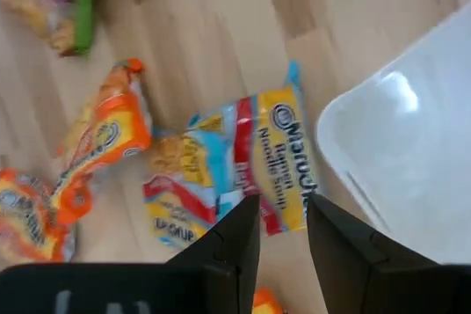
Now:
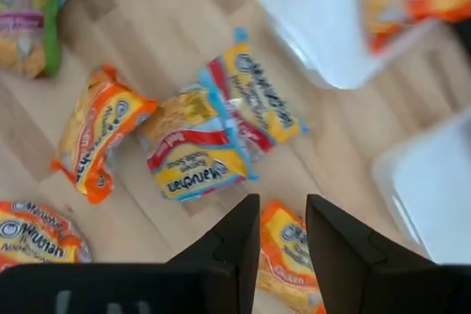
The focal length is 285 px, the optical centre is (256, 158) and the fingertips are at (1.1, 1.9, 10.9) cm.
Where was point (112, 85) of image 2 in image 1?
[119, 97]
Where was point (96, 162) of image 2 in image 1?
[73, 181]
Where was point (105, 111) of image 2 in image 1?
[102, 125]
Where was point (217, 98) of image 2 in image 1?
[221, 161]
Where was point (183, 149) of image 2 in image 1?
[172, 198]
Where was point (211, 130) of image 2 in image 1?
[200, 199]
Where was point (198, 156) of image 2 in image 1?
[184, 214]
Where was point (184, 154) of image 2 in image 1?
[173, 202]
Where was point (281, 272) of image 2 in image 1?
out of view
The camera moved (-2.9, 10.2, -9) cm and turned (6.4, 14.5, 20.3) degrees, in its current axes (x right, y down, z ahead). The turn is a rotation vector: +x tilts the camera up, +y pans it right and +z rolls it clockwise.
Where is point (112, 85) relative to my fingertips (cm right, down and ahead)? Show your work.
Match in image 1: (119, 97)
Lens distortion: small
With the camera's turn undone = (119, 97) rotated by (-6.4, -14.5, -20.3) degrees = (9, 195)
Disparity in y = 195 - 85 = 110 px
Pixels from centre = 195 - 158 = 37 px
Depth = (focal length · move down - pixels from centre · move ahead) / disparity = (285 · 10.2 - 37 · (-9)) / 110 = (2907 - (-333)) / 110 = 3240 / 110 = 29.5 cm
Right of the camera ≈ -15.1 cm
Down from the camera ≈ -7.6 cm
From the fingertips = (right, down, depth) - fingertips = (-15.1, -7.6, 29.5) - (1.1, 1.9, 10.9) = (-16.2, -9.5, 18.6) cm
Between the fingers? no
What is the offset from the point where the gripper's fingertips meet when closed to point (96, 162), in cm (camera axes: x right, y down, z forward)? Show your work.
Match in image 1: (73, 181)
Lens distortion: small
With the camera's turn undone = (73, 181) rotated by (-6.4, -14.5, -20.3) degrees = (-26, 317)
Disparity in y = 317 - 162 = 155 px
Pixels from centre = 317 - 158 = 159 px
Depth = (focal length · move down - pixels from centre · move ahead) / disparity = (285 · 10.2 - 159 · (-9)) / 155 = (2907 - (-1431)) / 155 = 4338 / 155 = 28.0 cm
Right of the camera ≈ -15.9 cm
Down from the camera ≈ 0.4 cm
From the fingertips = (right, down, depth) - fingertips = (-15.9, 0.4, 28.0) - (1.1, 1.9, 10.9) = (-17.0, -1.5, 17.1) cm
Between the fingers? no
